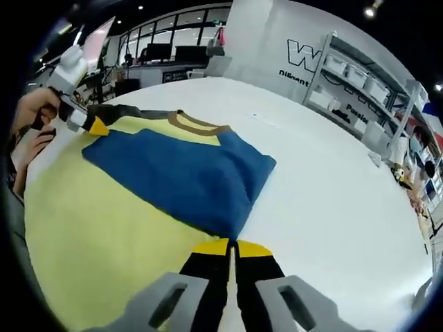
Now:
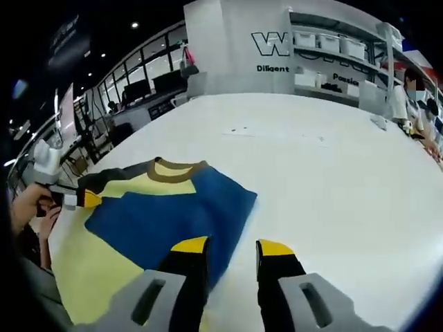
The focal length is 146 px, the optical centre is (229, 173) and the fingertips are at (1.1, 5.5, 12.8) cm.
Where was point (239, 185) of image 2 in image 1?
[260, 153]
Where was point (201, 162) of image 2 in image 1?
[225, 126]
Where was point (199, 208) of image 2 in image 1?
[223, 158]
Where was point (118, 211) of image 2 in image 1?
[126, 146]
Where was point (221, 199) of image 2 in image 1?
[246, 155]
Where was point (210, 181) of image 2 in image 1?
[235, 142]
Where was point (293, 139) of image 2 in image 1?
[304, 140]
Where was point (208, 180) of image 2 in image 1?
[233, 141]
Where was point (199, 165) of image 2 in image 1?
[224, 128]
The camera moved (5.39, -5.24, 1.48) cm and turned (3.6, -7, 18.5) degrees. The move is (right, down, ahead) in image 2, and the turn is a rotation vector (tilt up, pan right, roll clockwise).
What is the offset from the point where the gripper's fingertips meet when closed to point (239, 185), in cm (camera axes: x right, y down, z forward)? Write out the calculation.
In image 1: (260, 153)
Lens distortion: small
Corrected for the turn = (260, 153) rotated by (-3.6, 7, -18.5) degrees = (272, 150)
Shift in y = 150 - 185 = -35 px
Pixels from centre = 150 - 173 = -23 px
Depth = (focal length · move down - pixels from centre · move ahead) / shift = (146 · (-5.24) - (-23) · 1.48) / (-35) = (-765.04 - (-34.04)) / (-35) = -731 / (-35) = 20.9 cm
Right of the camera ≈ 1.3 cm
Down from the camera ≈ 1.8 cm
Offset = (right, down, depth) - fingertips = (1.3, 1.8, 20.9) - (1.1, 5.5, 12.8) = (0.2, -3.7, 8.1) cm
Is that point where the fingertips would close? no
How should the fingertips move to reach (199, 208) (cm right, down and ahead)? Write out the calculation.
In image 1: (223, 158)
Lens distortion: small
Corrected for the turn = (223, 158) rotated by (-3.6, 7, -18.5) degrees = (238, 167)
Shift in y = 167 - 208 = -41 px
Pixels from centre = 167 - 173 = -6 px
Depth = (focal length · move down - pixels from centre · move ahead) / shift = (146 · (-5.24) - (-6) · 1.48) / (-41) = (-765.04 - (-8.88)) / (-41) = -756.16 / (-41) = 18.4 cm
Right of the camera ≈ -3.9 cm
Down from the camera ≈ 4.6 cm
Offset = (right, down, depth) - fingertips = (-3.9, 4.6, 18.4) - (1.1, 5.5, 12.8) = (-5.0, -0.9, 5.6) cm
Is that point where the fingertips would close? no
